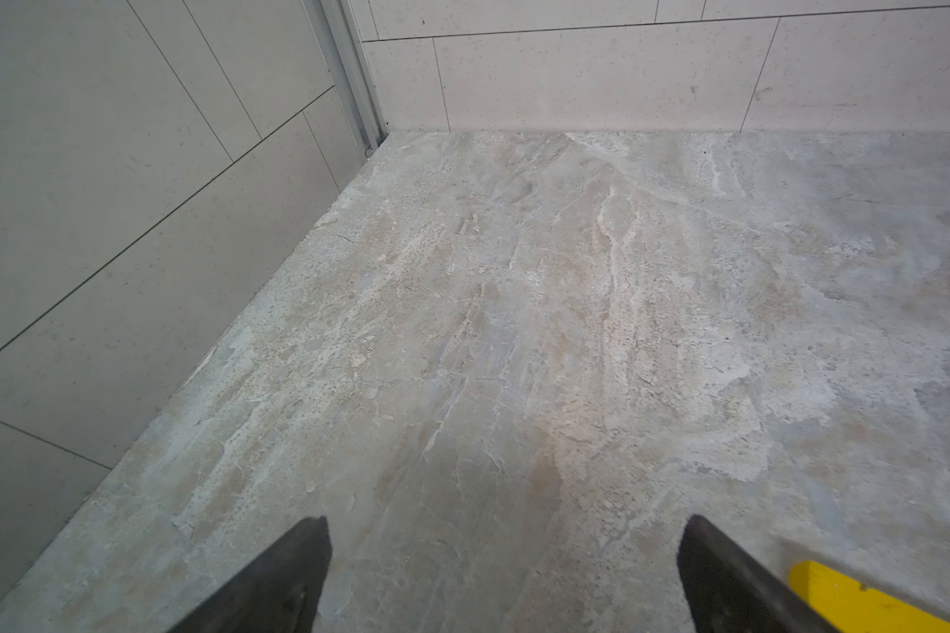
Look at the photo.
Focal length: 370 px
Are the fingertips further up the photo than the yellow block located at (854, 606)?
yes
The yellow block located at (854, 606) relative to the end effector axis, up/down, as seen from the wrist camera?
0.042 meters down
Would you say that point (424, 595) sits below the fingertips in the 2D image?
yes
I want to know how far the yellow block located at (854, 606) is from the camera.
0.117 meters
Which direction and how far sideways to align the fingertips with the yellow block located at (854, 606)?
0.113 meters right
